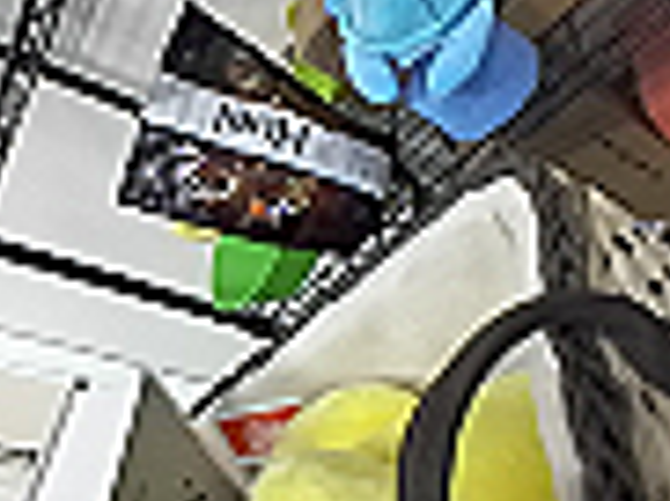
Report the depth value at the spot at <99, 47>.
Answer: 72.5 cm
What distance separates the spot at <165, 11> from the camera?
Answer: 69.1 cm
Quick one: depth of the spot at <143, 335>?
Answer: 128.2 cm
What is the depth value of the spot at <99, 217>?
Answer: 98.3 cm
